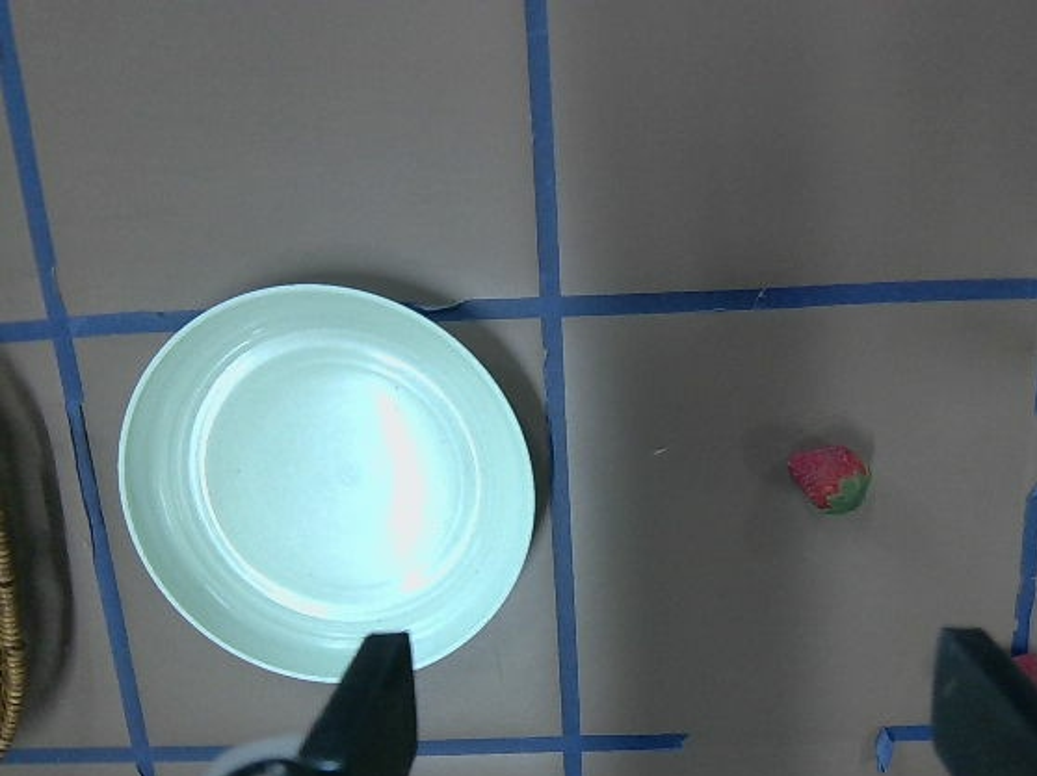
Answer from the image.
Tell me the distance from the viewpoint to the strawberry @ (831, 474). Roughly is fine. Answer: 40 cm
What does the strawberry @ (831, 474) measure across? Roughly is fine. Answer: 3 cm
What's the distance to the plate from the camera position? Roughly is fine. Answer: 43 cm
